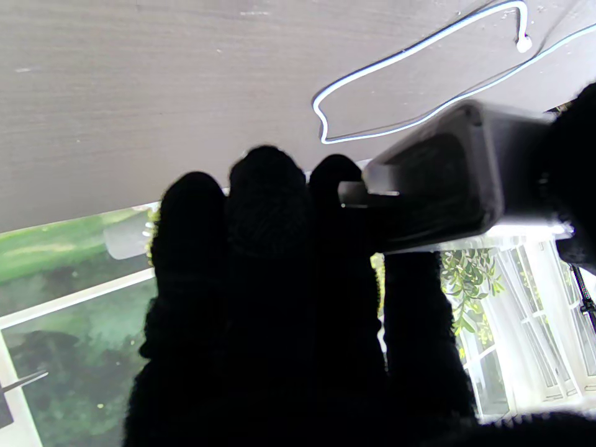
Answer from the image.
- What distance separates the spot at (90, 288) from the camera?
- 41.1 cm.
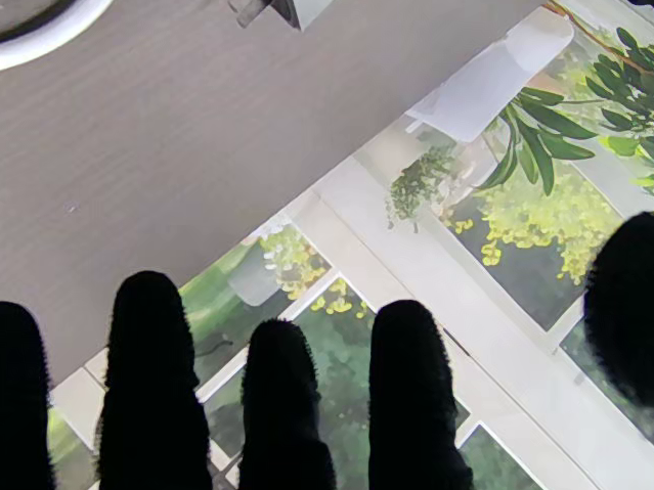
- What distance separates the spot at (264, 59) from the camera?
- 29.9 cm.
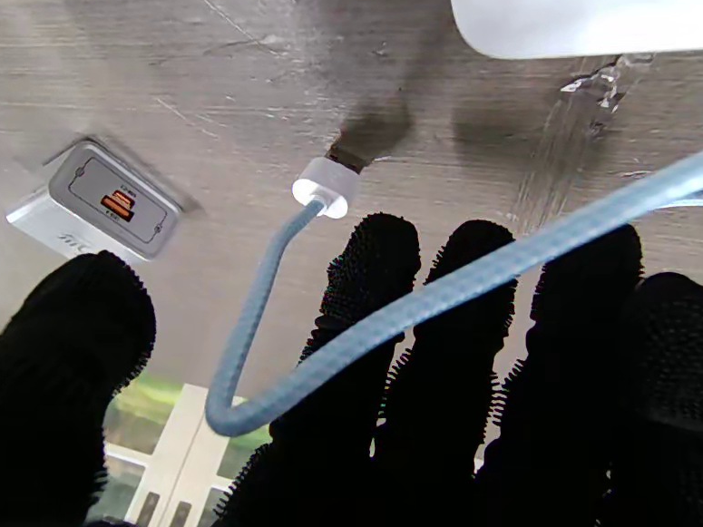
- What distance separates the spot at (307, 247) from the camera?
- 20.8 cm.
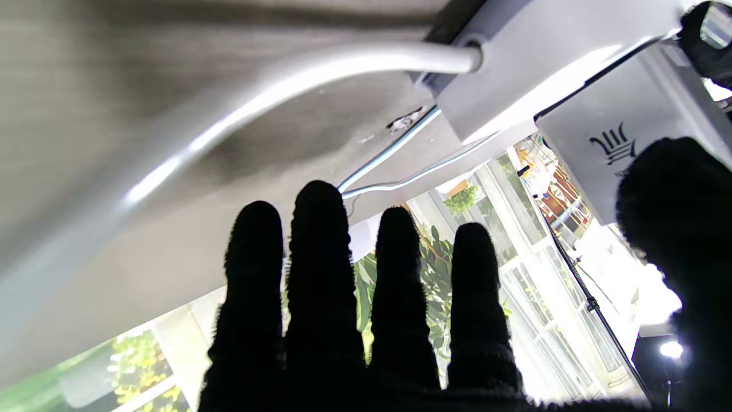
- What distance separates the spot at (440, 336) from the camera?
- 71.8 cm.
